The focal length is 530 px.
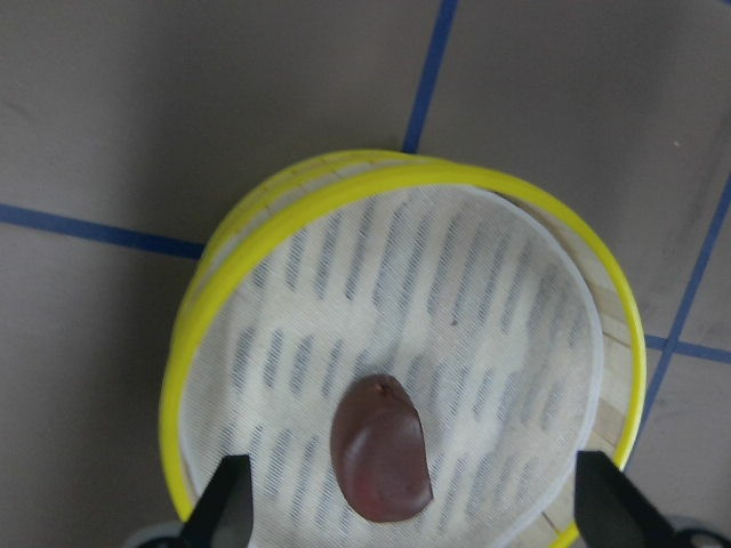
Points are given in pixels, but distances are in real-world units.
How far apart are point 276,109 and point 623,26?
225 millimetres

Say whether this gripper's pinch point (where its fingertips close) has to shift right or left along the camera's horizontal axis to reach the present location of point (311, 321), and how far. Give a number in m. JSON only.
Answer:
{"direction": "left", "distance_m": 0.040}

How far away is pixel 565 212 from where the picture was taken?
0.222 meters

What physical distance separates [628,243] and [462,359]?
0.184 meters

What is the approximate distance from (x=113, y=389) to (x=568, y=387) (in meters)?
0.265

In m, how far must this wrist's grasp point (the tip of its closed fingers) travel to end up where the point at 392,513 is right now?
0.091

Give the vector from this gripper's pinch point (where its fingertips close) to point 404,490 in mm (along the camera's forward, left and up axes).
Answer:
(73, -3, -38)

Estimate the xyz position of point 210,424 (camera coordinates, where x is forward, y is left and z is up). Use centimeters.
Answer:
(24.2, 7.3, -6.9)

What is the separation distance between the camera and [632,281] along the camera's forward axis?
38.4 centimetres

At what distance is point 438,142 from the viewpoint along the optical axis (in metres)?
0.327

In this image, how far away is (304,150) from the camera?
0.310 m

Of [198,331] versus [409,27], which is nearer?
[198,331]

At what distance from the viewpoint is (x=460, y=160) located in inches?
13.10

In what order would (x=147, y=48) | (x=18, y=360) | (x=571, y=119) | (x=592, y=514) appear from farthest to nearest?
(x=571, y=119) → (x=18, y=360) → (x=147, y=48) → (x=592, y=514)

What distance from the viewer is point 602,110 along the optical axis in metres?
0.345

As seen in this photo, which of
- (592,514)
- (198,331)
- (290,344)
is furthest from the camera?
(290,344)

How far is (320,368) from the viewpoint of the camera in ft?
0.833

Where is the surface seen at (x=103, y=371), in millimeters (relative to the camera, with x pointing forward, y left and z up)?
(317, 160, -59)

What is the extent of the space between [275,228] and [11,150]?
180 mm

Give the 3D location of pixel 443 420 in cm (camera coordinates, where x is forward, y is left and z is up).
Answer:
(27.7, -3.8, -7.7)

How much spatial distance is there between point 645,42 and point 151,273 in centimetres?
34.2

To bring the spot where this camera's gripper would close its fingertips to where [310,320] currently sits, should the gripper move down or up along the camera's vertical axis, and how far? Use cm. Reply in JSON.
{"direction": "up", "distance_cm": 3.6}

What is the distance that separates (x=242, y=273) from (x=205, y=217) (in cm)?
12.6

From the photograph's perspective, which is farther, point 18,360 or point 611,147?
point 611,147

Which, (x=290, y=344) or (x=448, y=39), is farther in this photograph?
(x=448, y=39)

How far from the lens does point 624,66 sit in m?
0.341

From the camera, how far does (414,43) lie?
0.309 meters
